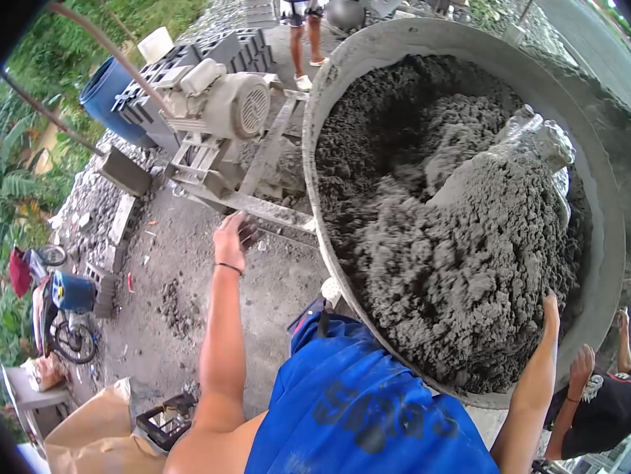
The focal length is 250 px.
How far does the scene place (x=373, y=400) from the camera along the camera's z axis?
0.224 meters

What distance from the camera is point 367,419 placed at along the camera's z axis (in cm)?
18.9

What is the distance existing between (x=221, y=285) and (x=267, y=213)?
61.5 centimetres

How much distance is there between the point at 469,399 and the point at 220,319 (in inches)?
21.26

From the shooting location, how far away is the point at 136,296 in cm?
156.0

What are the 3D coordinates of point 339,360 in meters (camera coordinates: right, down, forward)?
(0.032, 0.176, 0.316)

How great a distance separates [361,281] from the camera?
44.0cm

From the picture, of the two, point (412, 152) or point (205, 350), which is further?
point (412, 152)

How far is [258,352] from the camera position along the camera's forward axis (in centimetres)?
139.5

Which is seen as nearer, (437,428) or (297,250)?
(437,428)

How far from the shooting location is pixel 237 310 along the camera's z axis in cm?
42.3

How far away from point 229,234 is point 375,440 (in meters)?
0.399

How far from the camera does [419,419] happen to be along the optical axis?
0.631 feet

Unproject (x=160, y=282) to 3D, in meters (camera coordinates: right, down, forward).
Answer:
(-1.208, 0.332, 1.588)

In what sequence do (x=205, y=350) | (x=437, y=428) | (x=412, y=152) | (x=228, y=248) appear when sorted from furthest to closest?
(x=412, y=152), (x=228, y=248), (x=205, y=350), (x=437, y=428)

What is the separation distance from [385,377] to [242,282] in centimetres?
138.8

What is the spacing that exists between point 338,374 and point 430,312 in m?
0.221

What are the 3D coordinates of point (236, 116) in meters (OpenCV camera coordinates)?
(-0.264, -0.394, 0.702)

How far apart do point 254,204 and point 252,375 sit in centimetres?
112.0

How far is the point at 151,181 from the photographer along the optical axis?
1.774m

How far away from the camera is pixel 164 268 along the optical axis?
5.304 ft

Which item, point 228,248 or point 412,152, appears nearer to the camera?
point 228,248

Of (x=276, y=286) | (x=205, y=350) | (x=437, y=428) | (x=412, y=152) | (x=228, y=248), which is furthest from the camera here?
(x=276, y=286)
